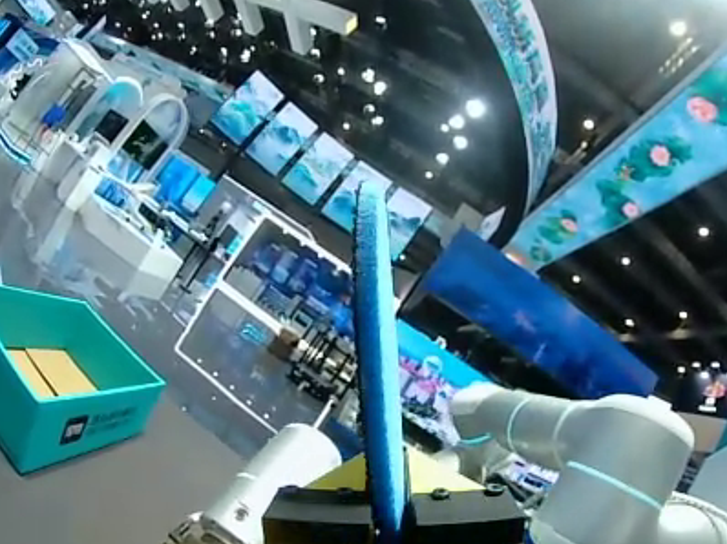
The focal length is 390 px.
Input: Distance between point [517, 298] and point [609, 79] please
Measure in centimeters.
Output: approximately 333.9 cm
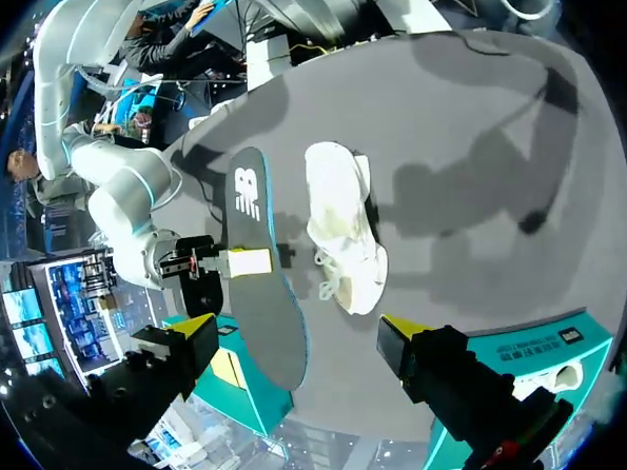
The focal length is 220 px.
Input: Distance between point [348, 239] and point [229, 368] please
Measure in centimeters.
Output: approximately 65.3 cm
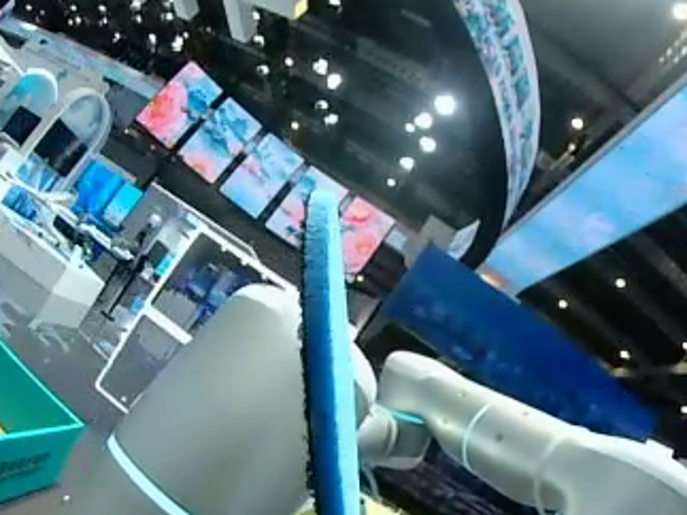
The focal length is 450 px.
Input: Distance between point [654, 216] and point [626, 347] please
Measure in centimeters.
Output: approximately 326.0 cm
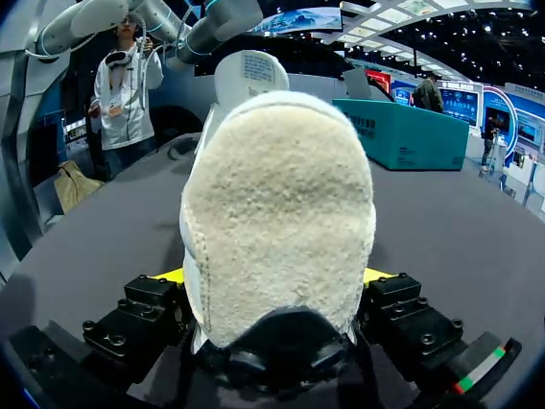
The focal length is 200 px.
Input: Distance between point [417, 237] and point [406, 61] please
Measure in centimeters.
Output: approximately 639.3 cm
